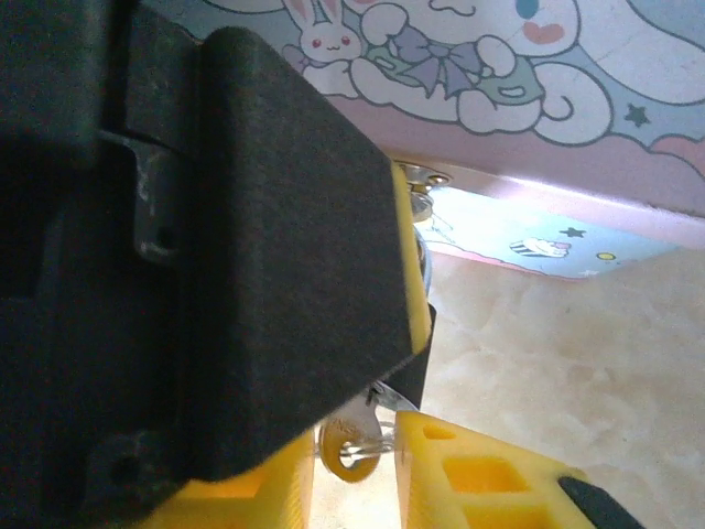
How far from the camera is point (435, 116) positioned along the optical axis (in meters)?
0.094

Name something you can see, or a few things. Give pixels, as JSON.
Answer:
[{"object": "dark padlock", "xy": [416, 375]}, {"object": "key", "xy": [353, 452]}]

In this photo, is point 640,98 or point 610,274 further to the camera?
point 610,274

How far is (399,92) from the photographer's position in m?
0.096

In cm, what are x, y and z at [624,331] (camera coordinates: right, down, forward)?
(10.2, 2.3, 16.2)

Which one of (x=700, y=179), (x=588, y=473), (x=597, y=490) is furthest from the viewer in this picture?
(x=588, y=473)

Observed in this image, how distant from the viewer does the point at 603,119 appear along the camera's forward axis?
95 millimetres

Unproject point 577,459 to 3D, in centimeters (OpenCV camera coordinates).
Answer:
(8.0, 6.7, 15.2)

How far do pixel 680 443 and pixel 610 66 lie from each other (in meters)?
0.136

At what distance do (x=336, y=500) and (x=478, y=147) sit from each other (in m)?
0.122

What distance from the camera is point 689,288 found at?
166 mm

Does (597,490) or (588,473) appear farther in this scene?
(588,473)

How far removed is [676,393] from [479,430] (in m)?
0.075

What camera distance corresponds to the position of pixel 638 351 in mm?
161

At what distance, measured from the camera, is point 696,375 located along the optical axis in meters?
0.159

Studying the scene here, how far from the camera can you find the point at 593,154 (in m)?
0.093

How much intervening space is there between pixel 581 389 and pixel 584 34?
11.7 cm

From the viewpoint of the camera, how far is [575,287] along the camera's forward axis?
16.4 cm
